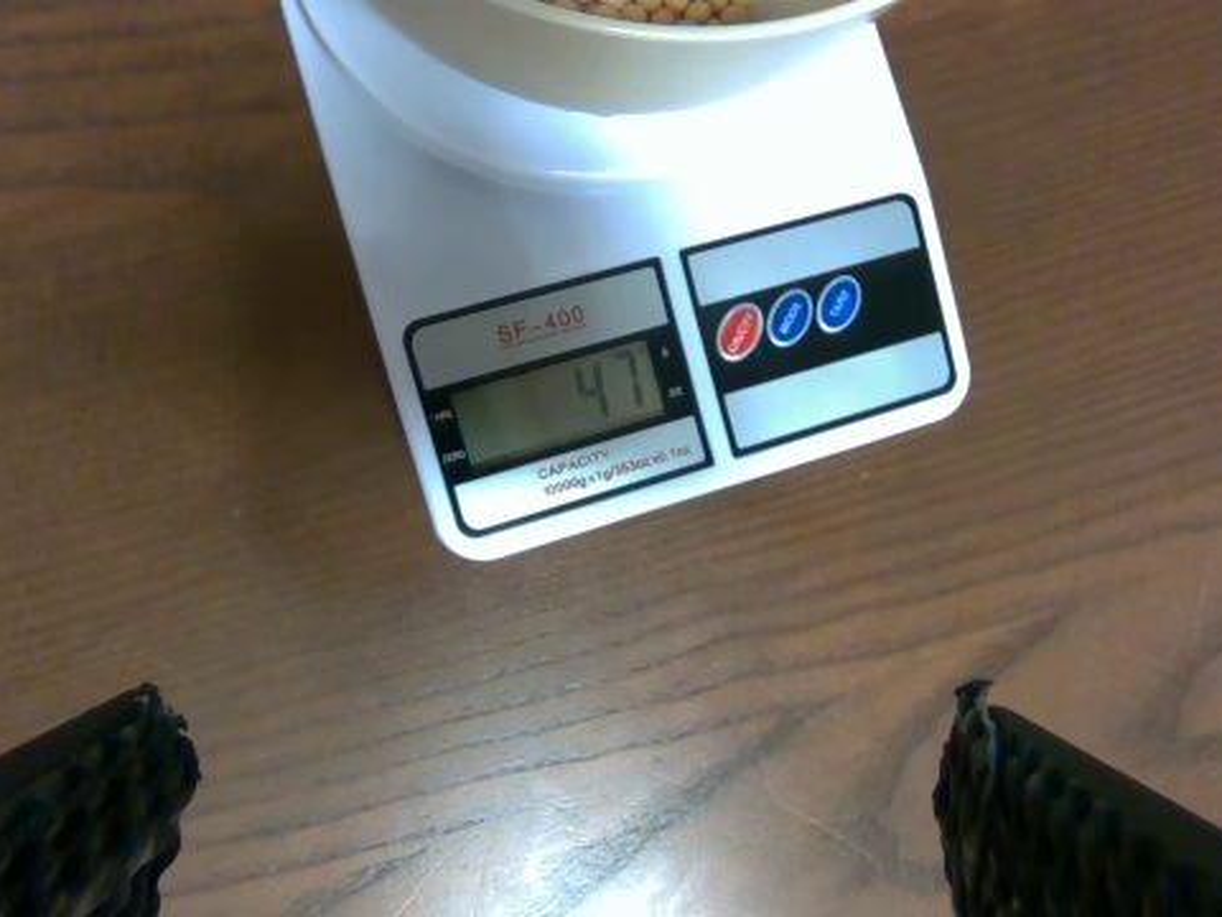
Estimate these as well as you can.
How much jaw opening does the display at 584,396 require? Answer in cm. 1.9 centimeters.
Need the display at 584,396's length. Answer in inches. 2.0 inches.
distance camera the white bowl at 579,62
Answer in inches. 5.5 inches.
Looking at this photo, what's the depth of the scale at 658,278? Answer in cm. 21.0 centimeters.
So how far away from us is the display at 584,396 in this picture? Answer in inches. 8.2 inches.
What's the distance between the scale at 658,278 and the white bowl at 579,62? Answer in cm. 7.6 centimeters.
